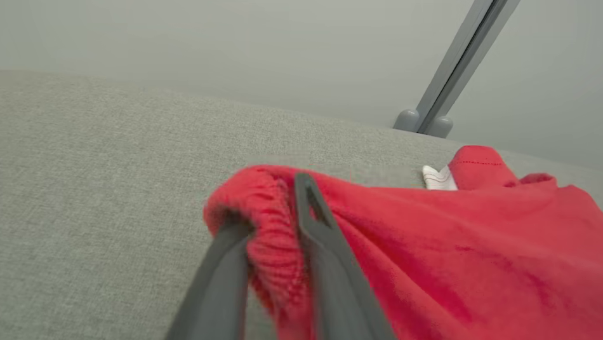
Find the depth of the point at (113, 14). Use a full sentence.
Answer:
The z-distance from the camera to the point at (113, 14) is 21.3 inches.
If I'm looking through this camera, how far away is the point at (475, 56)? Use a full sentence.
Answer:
From the lens, the point at (475, 56) is about 21.7 inches away.
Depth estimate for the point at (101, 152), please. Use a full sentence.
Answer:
The distance from the camera to the point at (101, 152) is 9.0 inches.
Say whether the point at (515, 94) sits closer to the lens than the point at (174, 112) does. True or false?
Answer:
false
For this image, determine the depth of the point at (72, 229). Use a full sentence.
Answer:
The point at (72, 229) has a depth from the camera of 7.0 inches.
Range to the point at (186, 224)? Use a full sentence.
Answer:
In this image, the depth of the point at (186, 224) is roughly 7.7 inches.
